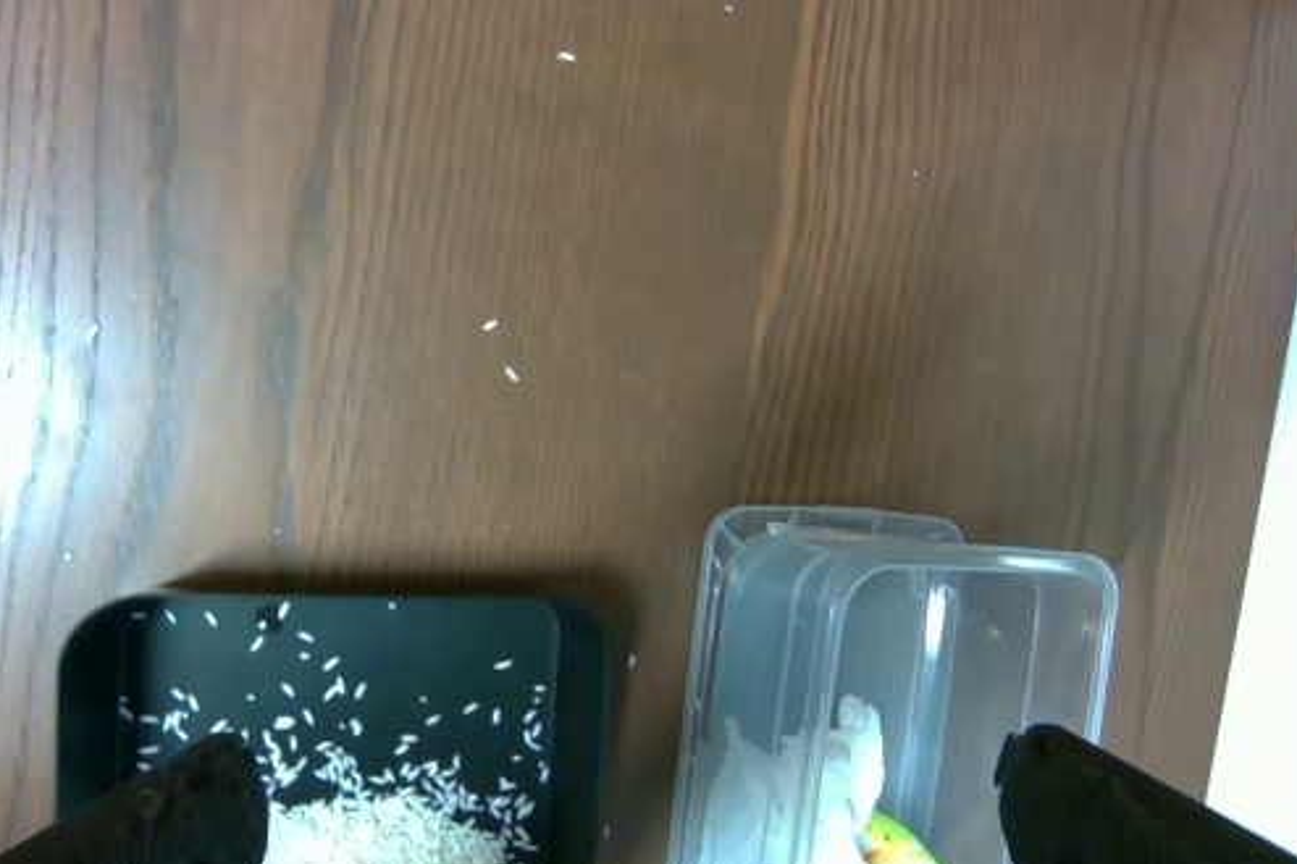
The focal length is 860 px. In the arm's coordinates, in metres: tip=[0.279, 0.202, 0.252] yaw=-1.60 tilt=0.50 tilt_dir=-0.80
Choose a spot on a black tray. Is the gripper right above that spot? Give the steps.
Black tray: at (111, 686)
Going straight down, the gripper lands at: (388, 489)
Offset right in the image: about -0.101 m
Offset up in the image: about -0.069 m
Image right, in the arm's axes = (cos(yaw), sin(yaw)) = (cos(-1.60), sin(-1.60)) = (-0.029, -1.000)
Image up, in the arm's axes = (-sin(yaw), cos(yaw)) = (1.000, -0.029)
Move = offset right * image right + offset up * image up = -0.101 * (-0.029, -1.000) + (-0.069) * (1.000, -0.029) = (-0.066, 0.103) m
New position = tip + move = (0.279, 0.202) + (-0.066, 0.103) = (0.213, 0.305) m
Distance to move = sqrt((-0.066)^2 + 0.103^2) = 0.122 m
Lined up (within 0.02 m)? 0.122 >= 0.02, so no
